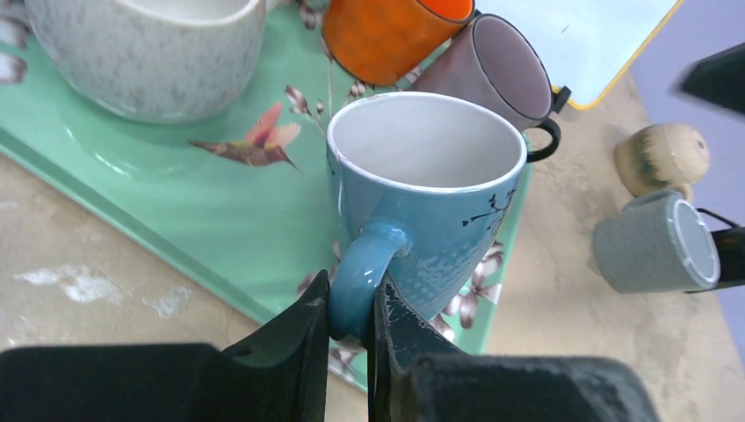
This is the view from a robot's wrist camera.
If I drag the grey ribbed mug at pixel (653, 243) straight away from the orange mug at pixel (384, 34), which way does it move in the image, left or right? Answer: right
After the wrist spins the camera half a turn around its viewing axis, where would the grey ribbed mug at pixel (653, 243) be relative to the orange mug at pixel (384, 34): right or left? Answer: left
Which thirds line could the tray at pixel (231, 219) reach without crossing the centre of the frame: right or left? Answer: left
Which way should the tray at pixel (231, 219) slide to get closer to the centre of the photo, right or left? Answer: right
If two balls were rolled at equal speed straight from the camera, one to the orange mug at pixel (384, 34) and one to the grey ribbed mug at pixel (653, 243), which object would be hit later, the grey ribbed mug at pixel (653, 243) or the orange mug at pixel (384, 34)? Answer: the grey ribbed mug
